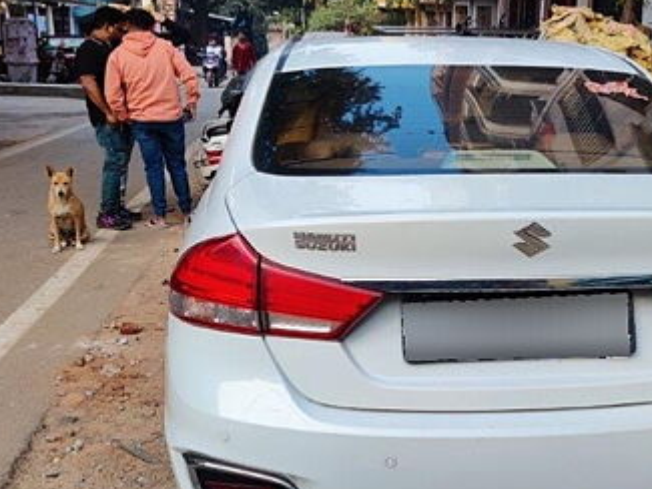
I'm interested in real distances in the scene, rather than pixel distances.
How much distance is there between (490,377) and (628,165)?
37.3 inches

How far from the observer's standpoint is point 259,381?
2.68 meters

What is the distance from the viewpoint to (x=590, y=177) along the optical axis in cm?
297

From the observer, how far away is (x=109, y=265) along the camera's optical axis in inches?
306

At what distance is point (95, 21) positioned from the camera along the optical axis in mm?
9041

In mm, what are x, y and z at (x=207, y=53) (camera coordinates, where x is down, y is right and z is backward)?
(-6647, -4055, -38126)

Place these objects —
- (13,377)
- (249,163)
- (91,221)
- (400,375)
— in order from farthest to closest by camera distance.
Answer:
(91,221), (13,377), (249,163), (400,375)

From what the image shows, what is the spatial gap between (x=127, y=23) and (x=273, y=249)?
21.1 ft

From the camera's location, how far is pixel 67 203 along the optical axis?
26.9 ft

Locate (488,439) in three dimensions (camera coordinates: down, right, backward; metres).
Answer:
(0.48, 0.40, -2.56)

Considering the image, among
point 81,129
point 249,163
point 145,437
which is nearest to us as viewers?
point 249,163

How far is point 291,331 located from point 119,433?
7.06ft

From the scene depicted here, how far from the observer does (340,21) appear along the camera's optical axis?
35.4m

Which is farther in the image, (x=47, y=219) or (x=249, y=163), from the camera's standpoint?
(x=47, y=219)

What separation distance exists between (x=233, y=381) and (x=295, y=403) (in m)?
0.18

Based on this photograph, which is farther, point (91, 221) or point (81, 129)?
point (81, 129)

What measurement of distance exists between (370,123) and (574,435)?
4.19ft

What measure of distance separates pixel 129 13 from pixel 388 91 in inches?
215

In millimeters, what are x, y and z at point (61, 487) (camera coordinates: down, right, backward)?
(917, -987, -4058)

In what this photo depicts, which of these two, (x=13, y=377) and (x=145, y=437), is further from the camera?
(x=13, y=377)

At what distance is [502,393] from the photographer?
2601mm

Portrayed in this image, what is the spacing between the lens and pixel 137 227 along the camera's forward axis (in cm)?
919

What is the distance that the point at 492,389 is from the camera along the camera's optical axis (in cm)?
260
